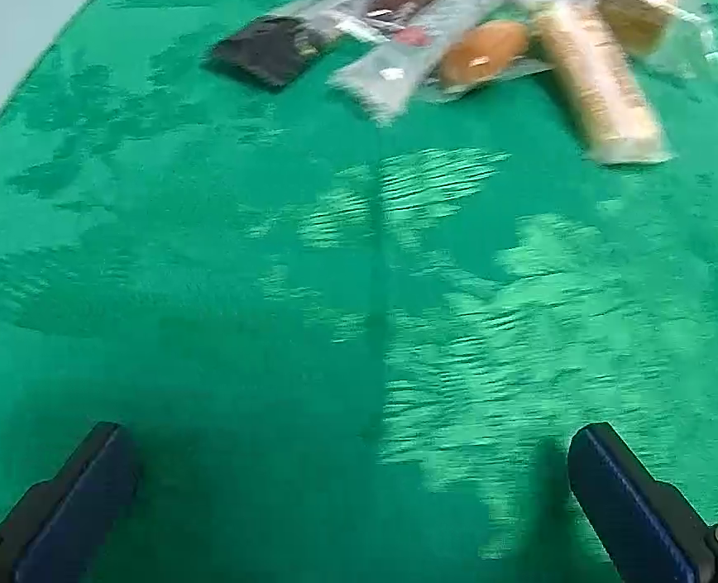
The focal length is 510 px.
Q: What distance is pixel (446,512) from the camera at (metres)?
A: 0.108m
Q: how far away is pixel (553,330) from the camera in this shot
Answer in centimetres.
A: 13.5cm
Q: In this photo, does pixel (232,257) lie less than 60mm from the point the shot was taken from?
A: no
